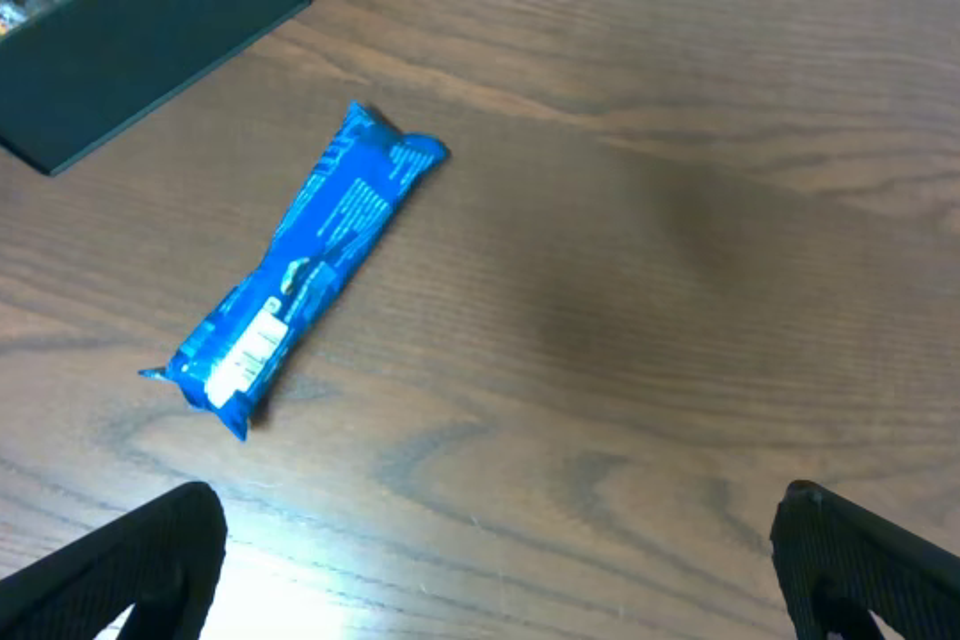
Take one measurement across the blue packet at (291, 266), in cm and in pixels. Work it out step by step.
Physical size ≈ 16.8 cm
Opposite edges: (192, 406), (391, 127)
Size in the image = sqrt((391 - 192)^2 + (406 - 127)^2) = 343 px
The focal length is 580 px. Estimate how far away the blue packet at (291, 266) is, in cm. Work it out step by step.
Distance from the camera = focal length * physical size / size in the image = 580 * 16.8 / 343 = 28.4 cm
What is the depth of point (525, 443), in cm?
30.5
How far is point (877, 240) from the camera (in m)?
0.351
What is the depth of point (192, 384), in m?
0.266
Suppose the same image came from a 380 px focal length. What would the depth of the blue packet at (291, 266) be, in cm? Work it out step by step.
Distance from the camera = focal length * physical size / size in the image = 380 * 16.8 / 343 = 18.6 cm
